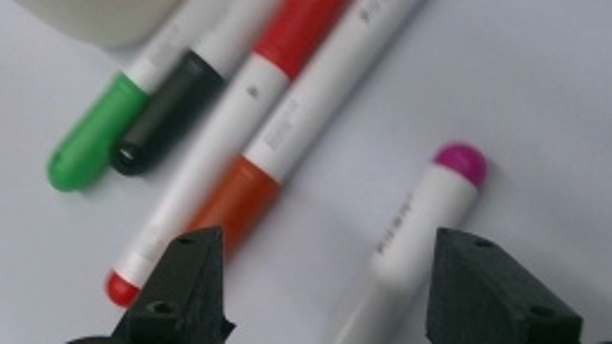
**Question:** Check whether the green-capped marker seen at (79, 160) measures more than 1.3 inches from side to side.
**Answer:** no

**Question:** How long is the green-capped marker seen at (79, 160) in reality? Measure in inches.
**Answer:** Around 1.8 inches long.

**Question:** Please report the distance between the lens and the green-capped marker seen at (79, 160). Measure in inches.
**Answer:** Roughly 7.2 inches.

